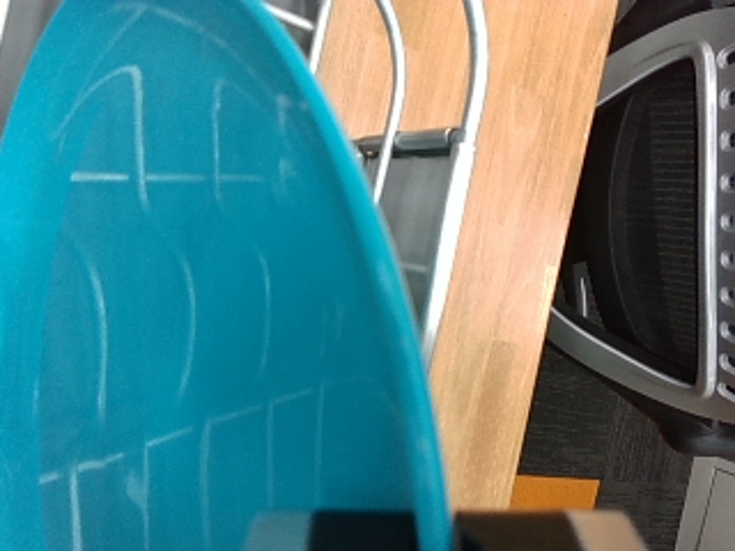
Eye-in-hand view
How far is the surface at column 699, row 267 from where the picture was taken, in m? Roughly 0.68 m
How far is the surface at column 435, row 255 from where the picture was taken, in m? Roughly 0.19 m
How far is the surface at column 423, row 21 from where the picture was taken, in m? Roughly 0.32 m
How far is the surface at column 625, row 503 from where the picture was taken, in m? Roughly 1.62 m
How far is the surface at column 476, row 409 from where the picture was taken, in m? Roughly 0.36 m
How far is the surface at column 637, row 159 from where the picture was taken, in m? Roughly 0.82 m
